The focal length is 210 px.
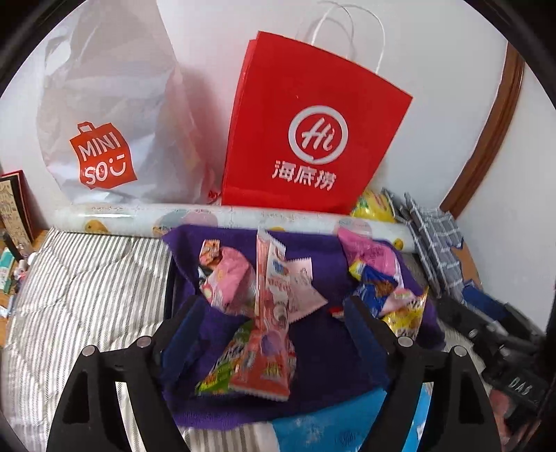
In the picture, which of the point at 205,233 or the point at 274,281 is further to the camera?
the point at 205,233

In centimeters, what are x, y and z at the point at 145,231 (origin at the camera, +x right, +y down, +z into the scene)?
(-16.2, -1.3, 23.3)

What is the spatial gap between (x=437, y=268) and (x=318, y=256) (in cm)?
24.9

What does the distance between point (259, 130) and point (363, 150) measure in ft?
0.506

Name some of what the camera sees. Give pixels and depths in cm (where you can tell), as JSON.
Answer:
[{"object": "red paper bag", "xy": [312, 125], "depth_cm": 24.7}, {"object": "tall red-and-white stick packet", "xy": [271, 299], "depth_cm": 13.9}, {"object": "green packet", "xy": [222, 368], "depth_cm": 13.6}, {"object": "purple cloth", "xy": [312, 250], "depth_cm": 29.3}, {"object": "printed roll", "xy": [139, 219], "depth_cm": 22.4}, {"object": "white MINISO plastic bag", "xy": [104, 114]}]

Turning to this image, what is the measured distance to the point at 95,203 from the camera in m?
0.209

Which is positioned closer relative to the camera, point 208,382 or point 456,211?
point 208,382

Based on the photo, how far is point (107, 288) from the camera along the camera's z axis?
0.184 meters

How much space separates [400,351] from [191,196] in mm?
300

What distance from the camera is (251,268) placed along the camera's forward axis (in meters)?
0.197

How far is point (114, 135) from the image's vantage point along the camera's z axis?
6.55 inches

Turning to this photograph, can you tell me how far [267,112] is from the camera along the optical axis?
0.228 m

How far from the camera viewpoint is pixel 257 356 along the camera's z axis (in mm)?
116

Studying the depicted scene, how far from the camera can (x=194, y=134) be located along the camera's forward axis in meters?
0.259

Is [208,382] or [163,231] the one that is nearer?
[208,382]

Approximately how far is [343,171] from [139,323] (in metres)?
0.331

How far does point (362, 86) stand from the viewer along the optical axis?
20.4 cm

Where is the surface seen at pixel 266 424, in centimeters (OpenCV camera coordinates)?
(-0.5, 12.2, 10.4)
